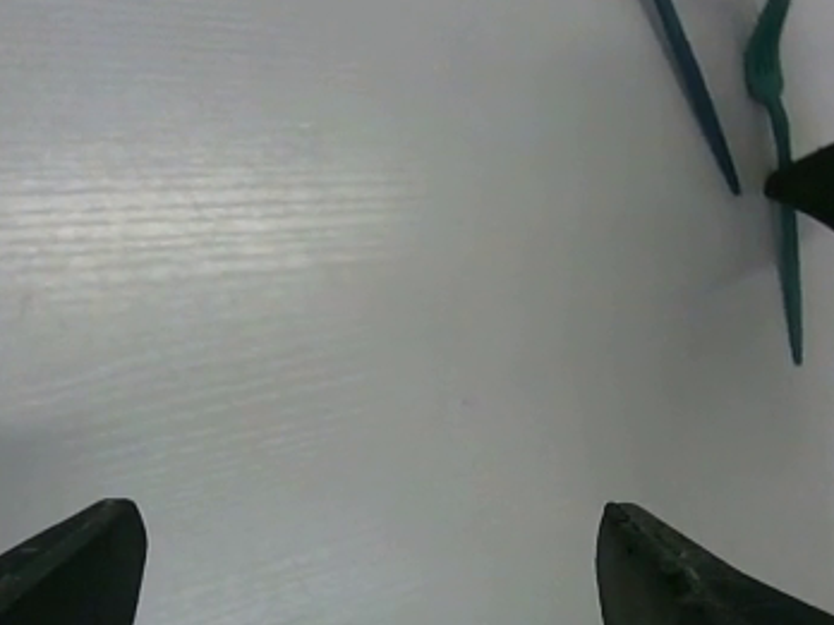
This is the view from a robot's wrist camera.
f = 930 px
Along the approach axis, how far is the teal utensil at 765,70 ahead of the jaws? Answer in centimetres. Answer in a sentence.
The along-axis distance from the fingertips to the teal utensil at 765,70 works out to 30.1 centimetres.
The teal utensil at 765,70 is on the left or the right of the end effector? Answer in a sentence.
To center on the teal utensil at 765,70, the arm must translate right.
